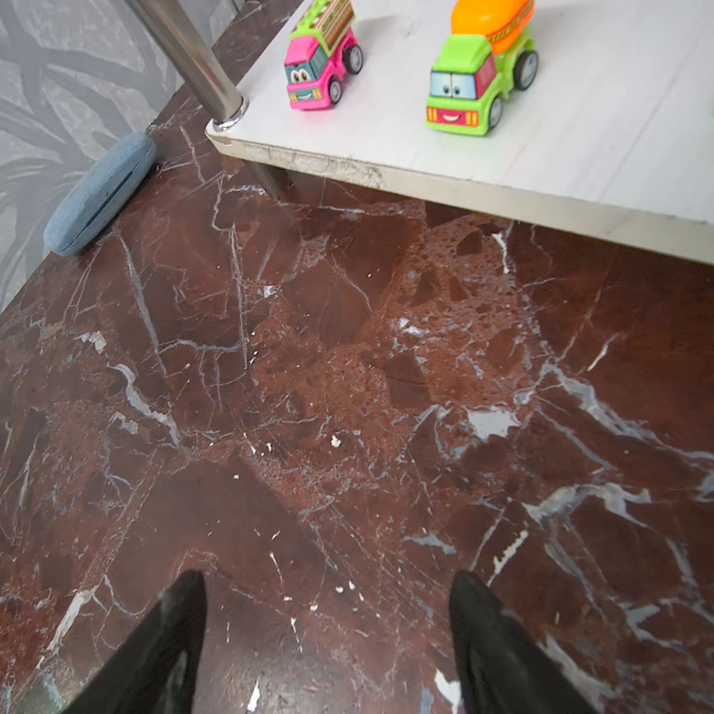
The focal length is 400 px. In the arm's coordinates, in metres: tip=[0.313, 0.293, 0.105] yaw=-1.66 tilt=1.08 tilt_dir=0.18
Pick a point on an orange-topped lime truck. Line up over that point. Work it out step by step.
Orange-topped lime truck: pixel (485, 65)
Going straight down, the gripper lands at: (421, 602)
Offset right in the image ≈ 0.073 m
Offset up in the image ≈ 0.163 m
Image right, in the arm's axes = (cos(yaw), sin(yaw)) = (cos(-1.66), sin(-1.66)) = (-0.089, -0.996)
Image up, in the arm's axes = (-sin(yaw), cos(yaw)) = (0.996, -0.089)
Move = offset right × image right + offset up × image up = 0.073 × (-0.089, -0.996) + 0.163 × (0.996, -0.089) = (0.156, -0.087) m
Goal = tip + move = (0.313, 0.293) + (0.156, -0.087) = (0.469, 0.206) m
Length of the move = √(0.156² + (-0.087)²) = 0.179 m
Lined up before the move (within 0.02 m)? 0.179 ≥ 0.02, so no
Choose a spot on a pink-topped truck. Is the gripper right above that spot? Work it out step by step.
Pink-topped truck: pixel (322, 55)
Going straight down, the gripper lands at: (421, 602)
Offset right in the image ≈ 0.005 m (as if seen from straight overhead; perspective puts the point's pixel left of the landing spot)
Offset up in the image ≈ 0.238 m
Image right, in the arm's axes = (cos(yaw), sin(yaw)) = (cos(-1.66), sin(-1.66)) = (-0.089, -0.996)
Image up, in the arm's axes = (-sin(yaw), cos(yaw)) = (0.996, -0.089)
Move = offset right × image right + offset up × image up = 0.005 × (-0.089, -0.996) + 0.238 × (0.996, -0.089) = (0.237, -0.026) m
Goal = tip + move = (0.313, 0.293) + (0.237, -0.026) = (0.550, 0.267) m
Length of the move = √(0.237² + (-0.026)²) = 0.238 m
Lined up (within 0.02 m)? 0.238 ≥ 0.02, so no
